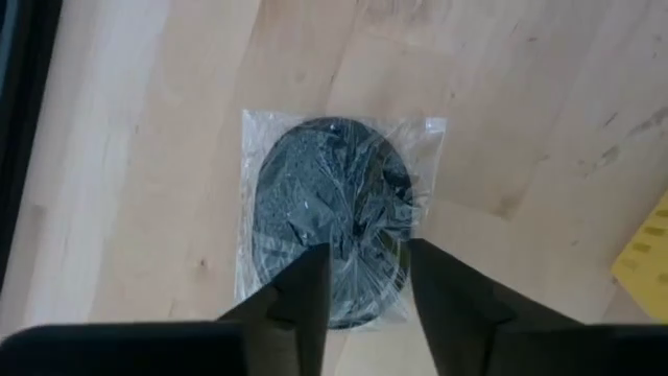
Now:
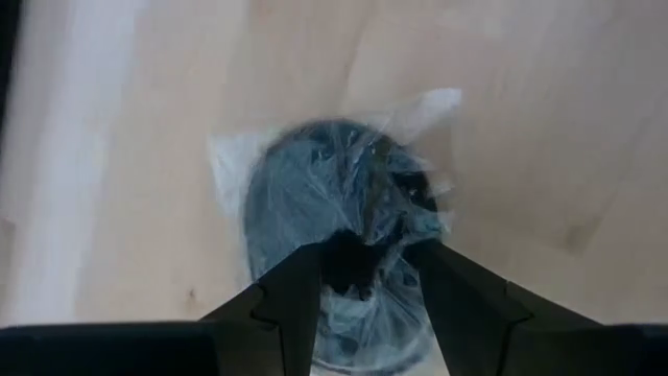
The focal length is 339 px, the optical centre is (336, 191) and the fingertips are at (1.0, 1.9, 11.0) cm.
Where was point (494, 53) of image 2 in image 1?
[448, 70]
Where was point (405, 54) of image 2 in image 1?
[381, 67]
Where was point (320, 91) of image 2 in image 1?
[312, 91]
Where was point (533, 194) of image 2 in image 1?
[476, 176]
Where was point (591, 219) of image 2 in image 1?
[517, 194]
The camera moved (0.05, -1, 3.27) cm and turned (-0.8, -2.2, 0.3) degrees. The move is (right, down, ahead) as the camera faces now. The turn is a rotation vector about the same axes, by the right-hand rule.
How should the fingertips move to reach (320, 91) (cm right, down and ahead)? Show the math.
In image 1: (312, 91)
Lens distortion: small
With the camera's turn undone = (312, 91) rotated by (0.8, 2.2, -0.3) degrees = (324, 86)
Parallax in y = 86 - 91 = -5 px, too small to triangulate
Depth ~ 12.6 cm
Right of the camera = (x - centre x) * depth / focal length = (320 - 336) * 12.6 / 339 = -0.6 cm
Down from the camera = (y - centre y) * depth / focal length = (91 - 191) * 12.6 / 339 = -3.7 cm
From the fingertips = (right, down, depth) - fingertips = (-0.6, -3.7, 12.6) - (1.0, 1.9, 11.0) = (-1.6, -5.6, 1.6) cm
Would closing now pinch that exact spot? no
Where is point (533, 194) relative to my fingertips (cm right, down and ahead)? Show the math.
In image 1: (476, 176)
Lens distortion: small
With the camera's turn undone = (476, 176) rotated by (0.8, 2.2, -0.3) degrees = (492, 170)
Parallax in x = 492 - 533 = -41 px
Pixels from centre = 492 - 336 = 156 px
Depth = (focal length * move right - pixels from centre * move ahead) / parallax = (339 * 0.05 - 156 * 3.27) / (-41) = (16.95 - 510.12) / (-41) = -493.17 / (-41) = 12.0 cm
Right of the camera = (x - centre x) * depth / focal length = (533 - 336) * 12.0 / 339 = 7.0 cm
Down from the camera = (y - centre y) * depth / focal length = (194 - 191) * 12.0 / 339 = 0.1 cm
From the fingertips = (right, down, depth) - fingertips = (7.0, 0.1, 12.0) - (1.0, 1.9, 11.0) = (6.0, -1.8, 1.0) cm
Would closing now pinch that exact spot? no
